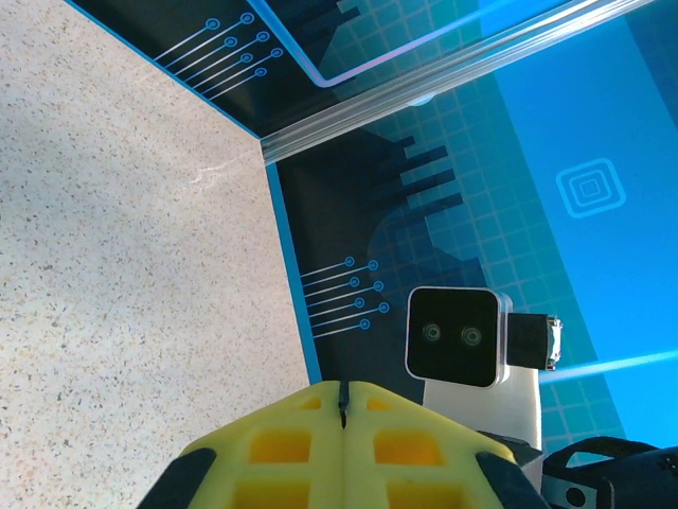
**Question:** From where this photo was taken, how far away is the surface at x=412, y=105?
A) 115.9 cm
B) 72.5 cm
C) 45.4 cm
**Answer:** B)

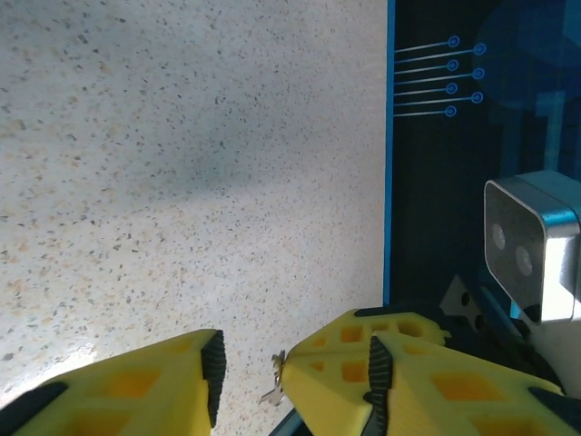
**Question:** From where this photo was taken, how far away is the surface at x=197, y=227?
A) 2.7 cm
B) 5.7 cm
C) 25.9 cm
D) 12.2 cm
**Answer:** C)

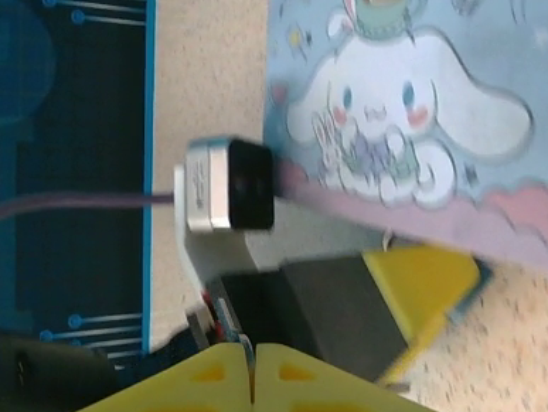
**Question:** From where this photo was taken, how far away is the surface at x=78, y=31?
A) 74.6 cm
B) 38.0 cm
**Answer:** A)

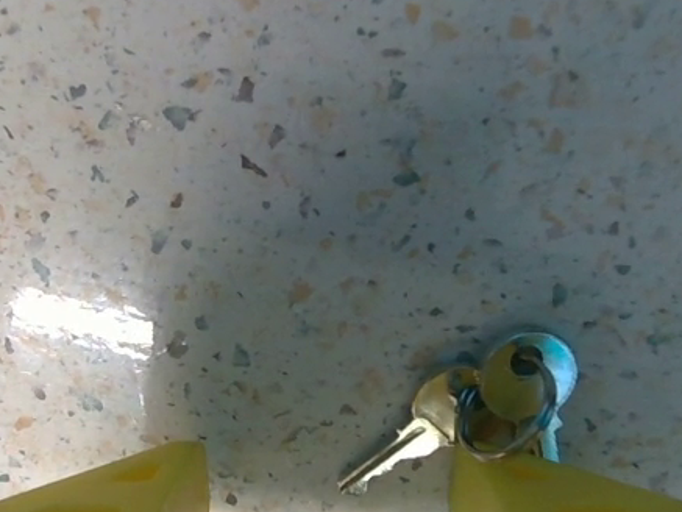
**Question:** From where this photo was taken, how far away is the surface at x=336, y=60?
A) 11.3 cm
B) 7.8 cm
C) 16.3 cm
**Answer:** B)

